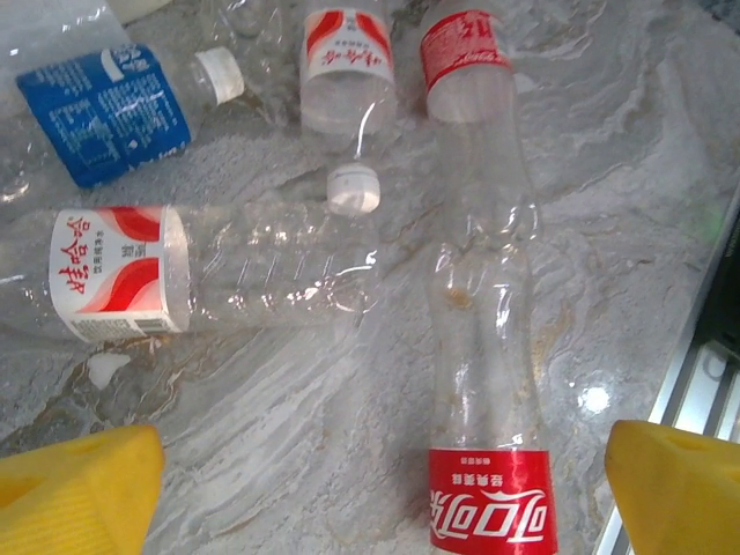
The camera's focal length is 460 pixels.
Operator: Which side of the image centre has room free of the bottle at (127, 272), left or right? Format: JSON
Robot: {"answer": "right"}
Operator: Which of the illegible blue label at (106, 109) or the red-and-white label at (491, 496) has the larger y coordinate if y increases upward in the image? Format: JSON
Robot: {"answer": "the illegible blue label"}
Operator: If the box drawn around the red-and-white label at (491, 496) is expanded until it covers the illegible blue label at (106, 109) too, which vertical edge of the box stays where it was, the right or left one? Format: JSON
Robot: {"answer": "right"}
Operator: If a cursor moved straight across the picture from right to left, would it pass the red-and-white label at (491, 496) before the bottle at (127, 272)? Format: JSON
Robot: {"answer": "yes"}
Operator: If the illegible blue label at (106, 109) were moved to the opposite side of the gripper, would it then be to the right of the gripper from the camera's view? Format: JSON
Robot: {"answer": "yes"}
